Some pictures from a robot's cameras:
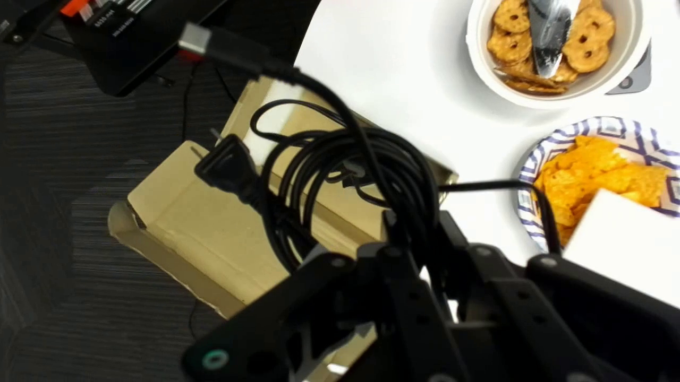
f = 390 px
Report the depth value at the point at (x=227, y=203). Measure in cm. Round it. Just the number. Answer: 45
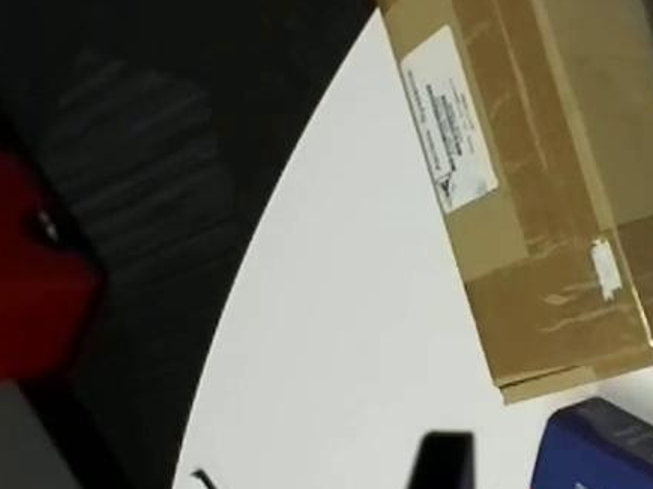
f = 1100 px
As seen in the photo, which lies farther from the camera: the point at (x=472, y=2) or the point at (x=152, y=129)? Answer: point at (x=152, y=129)
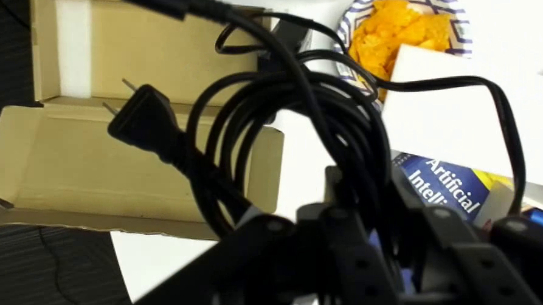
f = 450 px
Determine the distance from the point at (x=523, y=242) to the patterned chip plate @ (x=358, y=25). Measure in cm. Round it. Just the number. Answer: 42
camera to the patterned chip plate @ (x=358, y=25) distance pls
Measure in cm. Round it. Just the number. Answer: 50
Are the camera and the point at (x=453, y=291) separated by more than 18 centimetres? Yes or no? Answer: No.
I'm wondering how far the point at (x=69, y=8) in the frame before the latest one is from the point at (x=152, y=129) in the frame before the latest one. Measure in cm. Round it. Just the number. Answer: 32
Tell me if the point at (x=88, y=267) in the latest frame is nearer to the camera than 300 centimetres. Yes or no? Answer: Yes.
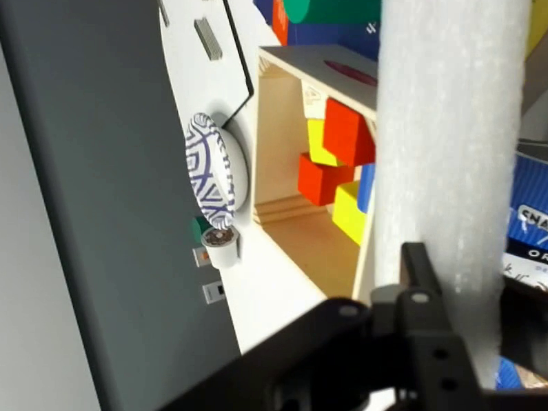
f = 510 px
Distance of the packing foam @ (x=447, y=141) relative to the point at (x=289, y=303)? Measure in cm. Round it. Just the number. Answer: 52
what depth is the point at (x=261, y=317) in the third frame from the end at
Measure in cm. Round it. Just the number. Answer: 74
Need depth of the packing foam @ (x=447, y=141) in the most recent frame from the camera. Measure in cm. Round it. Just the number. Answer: 13
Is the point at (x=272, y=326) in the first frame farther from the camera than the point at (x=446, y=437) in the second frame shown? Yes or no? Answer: No.
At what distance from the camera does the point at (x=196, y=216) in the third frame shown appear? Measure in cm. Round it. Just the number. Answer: 52
